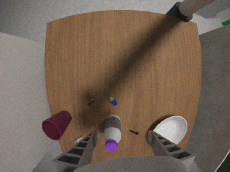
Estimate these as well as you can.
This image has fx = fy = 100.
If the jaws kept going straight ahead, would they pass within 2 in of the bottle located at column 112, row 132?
No.
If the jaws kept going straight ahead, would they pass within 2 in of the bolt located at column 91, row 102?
No.
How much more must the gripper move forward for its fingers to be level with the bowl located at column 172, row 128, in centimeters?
20.9 cm.
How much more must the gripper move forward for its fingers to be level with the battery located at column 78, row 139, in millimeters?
200 mm.
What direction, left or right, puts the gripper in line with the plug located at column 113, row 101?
Left.
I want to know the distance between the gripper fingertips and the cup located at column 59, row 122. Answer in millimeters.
232 mm.
